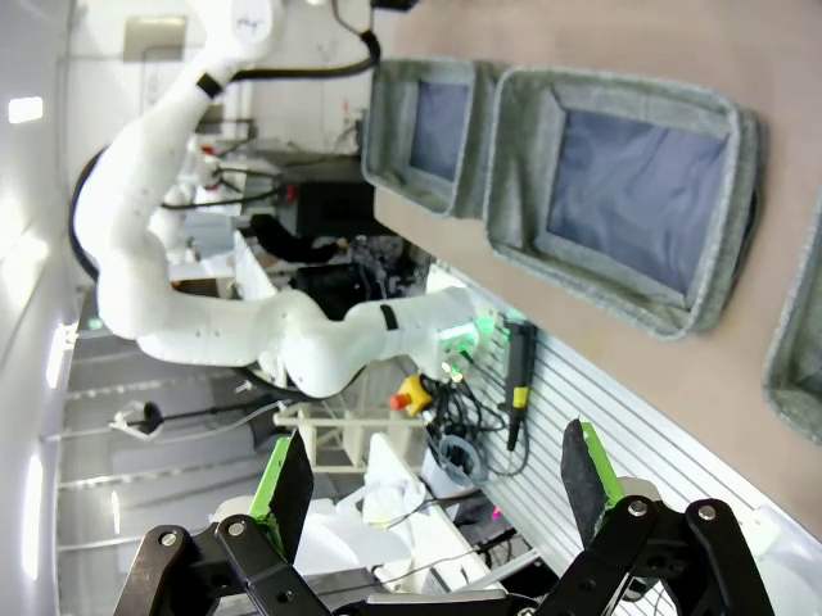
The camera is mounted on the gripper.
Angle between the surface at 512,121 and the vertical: 5 degrees
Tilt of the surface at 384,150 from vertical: 1 degree
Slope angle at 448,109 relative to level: 0 degrees
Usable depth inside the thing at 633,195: 8 centimetres
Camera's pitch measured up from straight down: 61 degrees
